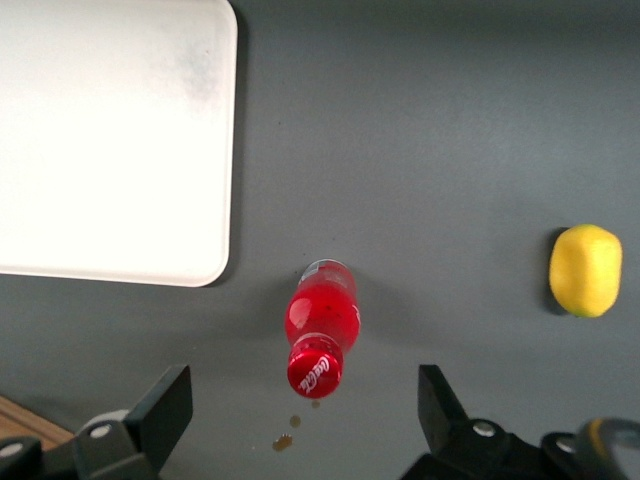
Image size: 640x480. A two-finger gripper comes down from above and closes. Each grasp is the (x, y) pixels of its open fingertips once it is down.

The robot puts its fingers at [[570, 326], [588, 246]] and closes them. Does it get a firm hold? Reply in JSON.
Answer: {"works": false, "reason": "finger_hits_object"}

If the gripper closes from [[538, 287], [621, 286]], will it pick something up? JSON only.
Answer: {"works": true}

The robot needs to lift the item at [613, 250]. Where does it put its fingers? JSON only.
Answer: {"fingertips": [[539, 265], [623, 259]]}

